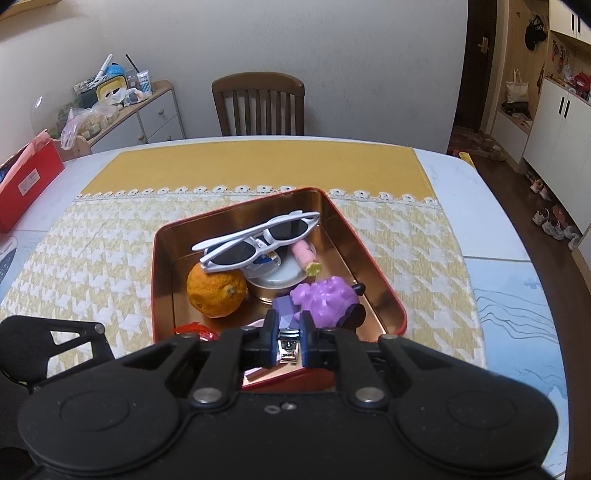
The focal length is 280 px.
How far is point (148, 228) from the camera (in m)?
0.35
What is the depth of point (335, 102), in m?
1.02
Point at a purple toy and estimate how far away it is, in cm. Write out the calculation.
Location: (325, 299)
Edges: (310, 283), (343, 316)
Apparent span = √((343 − 310)² + (316 − 283)²) = 47 px
Real span ≈ 3.7 cm
Distance from the camera = focal length × real span / apparent span = 280 × 3.7 / 47 = 22.0 cm
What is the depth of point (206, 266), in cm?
21.3
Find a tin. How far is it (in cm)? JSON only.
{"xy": [373, 284], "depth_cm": 22.7}
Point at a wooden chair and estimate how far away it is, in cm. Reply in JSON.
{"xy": [259, 103], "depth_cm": 102.8}
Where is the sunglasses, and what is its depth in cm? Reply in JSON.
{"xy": [259, 240], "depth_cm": 24.1}
